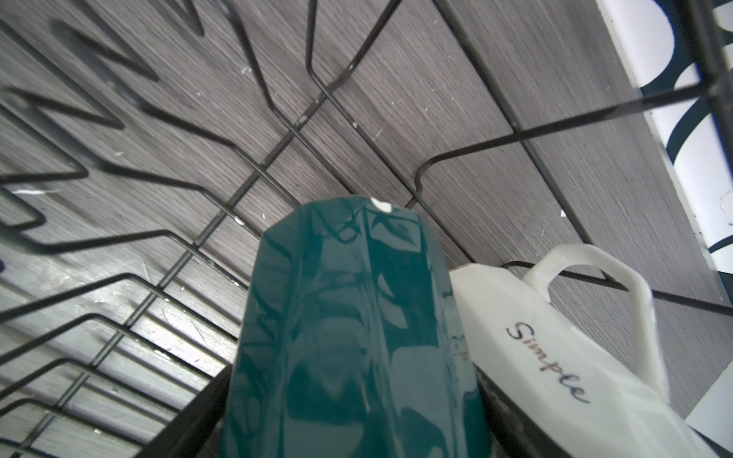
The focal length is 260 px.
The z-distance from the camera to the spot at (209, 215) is 6 inches.
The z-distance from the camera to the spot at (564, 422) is 3 inches.
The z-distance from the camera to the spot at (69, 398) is 6 inches.
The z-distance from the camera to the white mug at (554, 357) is 4 inches.
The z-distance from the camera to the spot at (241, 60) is 5 inches.
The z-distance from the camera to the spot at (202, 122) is 5 inches.
